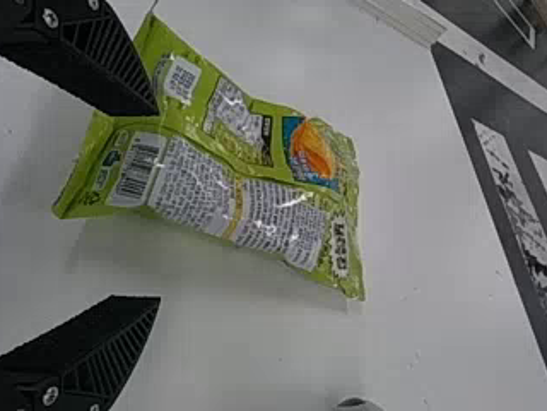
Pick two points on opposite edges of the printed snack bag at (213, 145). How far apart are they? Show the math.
Actual span ≈ 21.6 cm
Edge pixels: (95, 113), (357, 185)
Span in the image = √((357 - 95)² + (185 - 113)²) = 272 px
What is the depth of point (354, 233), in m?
0.329
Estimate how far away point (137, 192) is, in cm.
21.7
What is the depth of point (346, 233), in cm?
30.9
